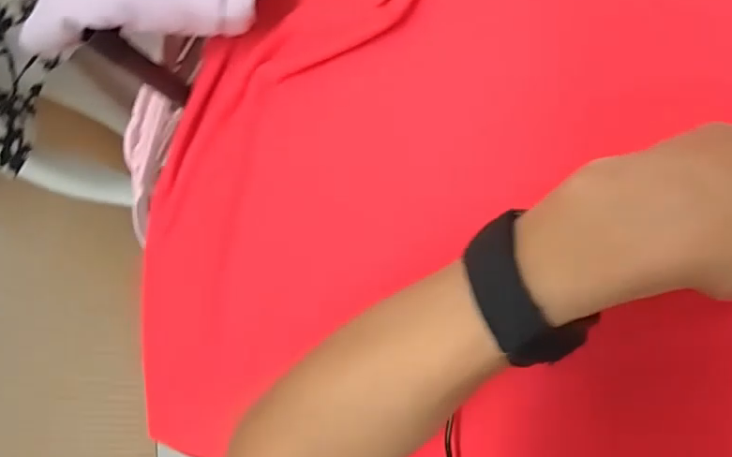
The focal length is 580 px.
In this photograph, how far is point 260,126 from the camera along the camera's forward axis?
45.0cm

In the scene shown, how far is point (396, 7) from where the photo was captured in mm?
418

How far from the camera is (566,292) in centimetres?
19.1

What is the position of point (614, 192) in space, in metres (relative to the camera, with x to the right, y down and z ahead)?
(0.088, -0.012, 0.193)

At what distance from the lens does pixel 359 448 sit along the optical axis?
0.834 feet

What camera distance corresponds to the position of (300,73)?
1.461 feet

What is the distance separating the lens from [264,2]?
0.505m

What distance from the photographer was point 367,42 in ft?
1.376

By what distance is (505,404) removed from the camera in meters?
0.327

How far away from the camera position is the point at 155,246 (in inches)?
18.86
